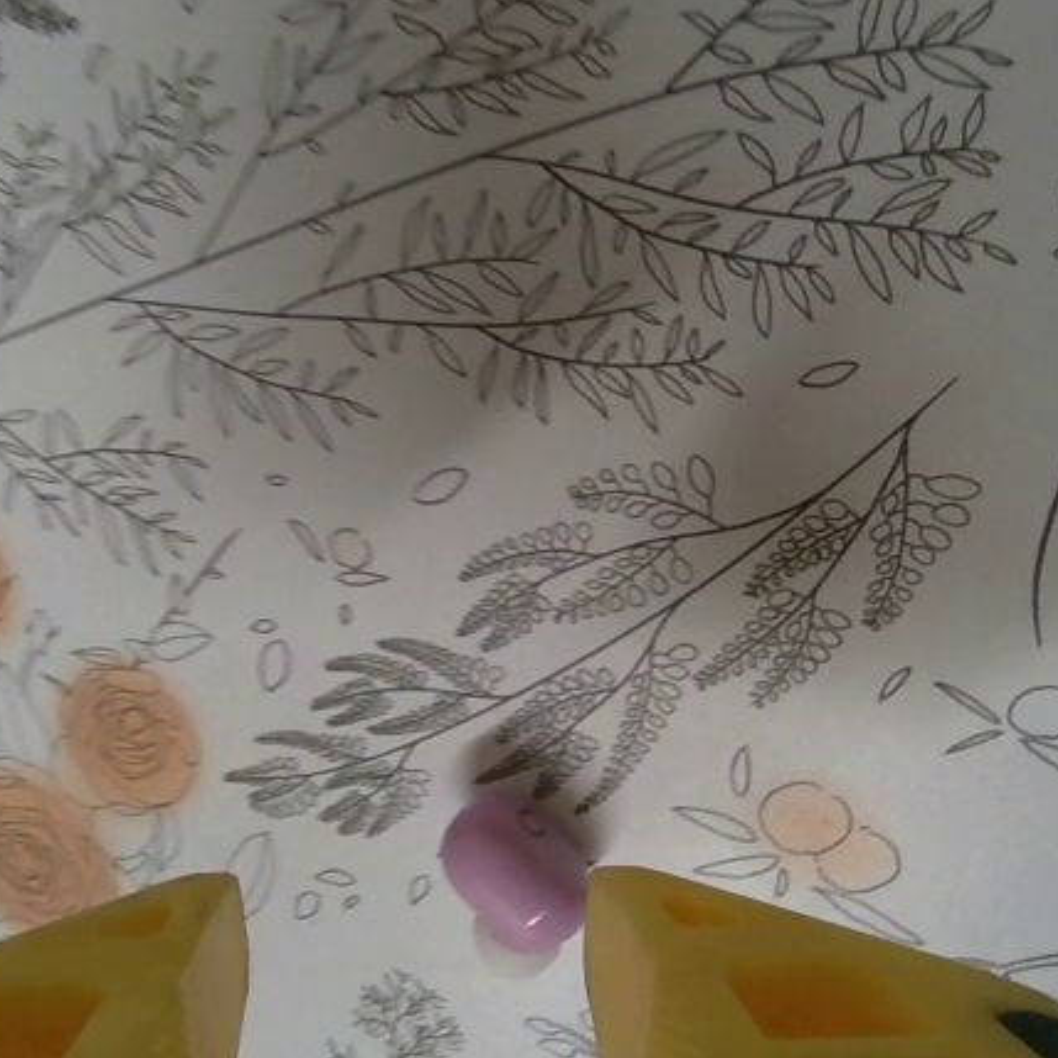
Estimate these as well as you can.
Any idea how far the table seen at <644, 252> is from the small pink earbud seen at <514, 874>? The table seen at <644, 252> and the small pink earbud seen at <514, 874> sit about 7.7 cm from each other.
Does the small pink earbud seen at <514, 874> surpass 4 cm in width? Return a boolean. false
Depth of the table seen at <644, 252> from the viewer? Looking through the camera, the table seen at <644, 252> is about 10.7 cm away.
